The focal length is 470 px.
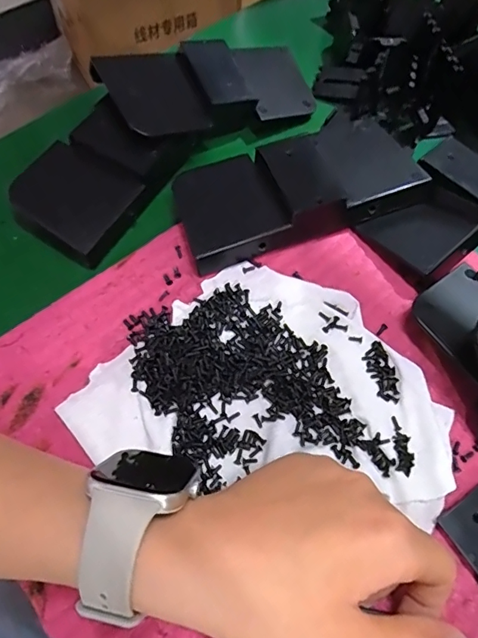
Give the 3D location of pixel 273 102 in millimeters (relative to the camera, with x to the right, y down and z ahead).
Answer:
(26, -162, 352)

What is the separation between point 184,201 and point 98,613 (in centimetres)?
23.6

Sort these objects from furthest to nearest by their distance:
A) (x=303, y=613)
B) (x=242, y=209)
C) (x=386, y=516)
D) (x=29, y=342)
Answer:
(x=242, y=209) > (x=29, y=342) > (x=386, y=516) > (x=303, y=613)

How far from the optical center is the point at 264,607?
6.27 inches

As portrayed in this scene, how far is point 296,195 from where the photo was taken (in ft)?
0.949

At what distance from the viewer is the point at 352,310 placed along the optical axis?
0.950 ft

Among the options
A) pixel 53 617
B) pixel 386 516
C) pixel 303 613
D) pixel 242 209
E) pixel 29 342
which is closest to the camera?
pixel 303 613

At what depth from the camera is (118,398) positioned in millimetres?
261

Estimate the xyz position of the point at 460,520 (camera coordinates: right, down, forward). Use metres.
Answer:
(0.111, 0.101, 0.237)

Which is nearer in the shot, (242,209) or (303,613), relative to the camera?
(303,613)

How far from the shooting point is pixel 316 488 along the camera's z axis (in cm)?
19.4

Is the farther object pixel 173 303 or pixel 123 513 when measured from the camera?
pixel 173 303

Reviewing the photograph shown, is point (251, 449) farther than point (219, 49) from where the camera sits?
No

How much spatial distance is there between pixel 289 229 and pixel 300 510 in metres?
0.176

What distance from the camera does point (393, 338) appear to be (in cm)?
28.6

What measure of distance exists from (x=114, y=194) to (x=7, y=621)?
0.376 m

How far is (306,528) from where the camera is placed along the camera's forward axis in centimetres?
17.5

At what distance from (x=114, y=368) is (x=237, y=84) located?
0.711 ft

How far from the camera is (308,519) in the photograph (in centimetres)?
17.9

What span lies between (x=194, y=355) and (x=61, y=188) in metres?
0.156

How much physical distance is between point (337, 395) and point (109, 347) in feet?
0.439

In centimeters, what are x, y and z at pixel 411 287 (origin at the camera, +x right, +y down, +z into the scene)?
(11.1, -2.1, 30.3)

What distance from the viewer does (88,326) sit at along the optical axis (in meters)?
0.280
